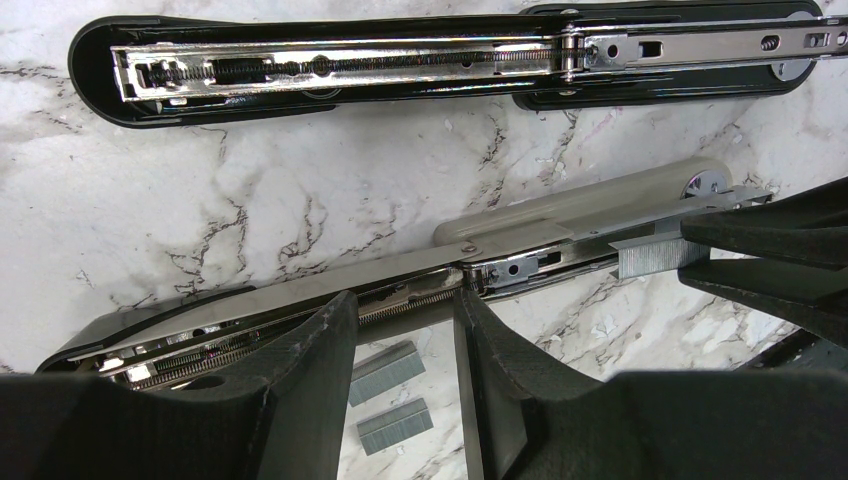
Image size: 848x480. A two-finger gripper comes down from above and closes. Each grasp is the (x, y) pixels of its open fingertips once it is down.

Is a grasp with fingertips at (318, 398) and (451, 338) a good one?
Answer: Yes

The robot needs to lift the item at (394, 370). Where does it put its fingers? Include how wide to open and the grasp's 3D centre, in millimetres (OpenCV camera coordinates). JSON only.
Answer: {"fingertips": [[371, 337], [399, 395]], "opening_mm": 35, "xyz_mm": [-18, 54, 191]}

